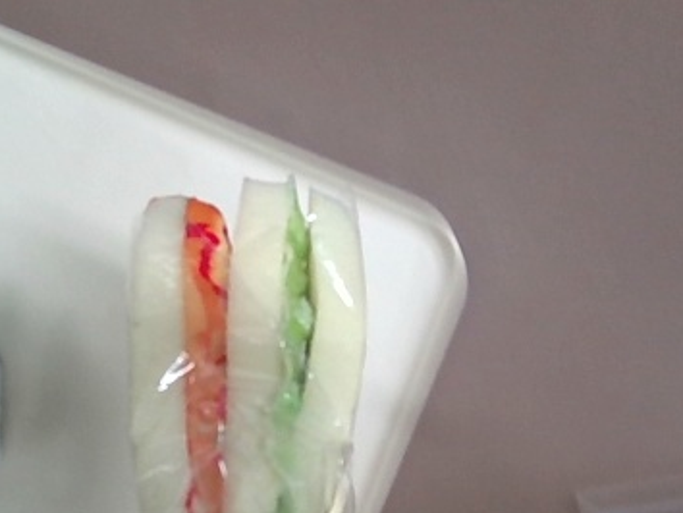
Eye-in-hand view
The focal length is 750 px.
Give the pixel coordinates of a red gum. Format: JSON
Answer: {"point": null}
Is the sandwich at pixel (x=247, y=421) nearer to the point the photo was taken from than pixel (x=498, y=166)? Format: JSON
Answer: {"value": true}
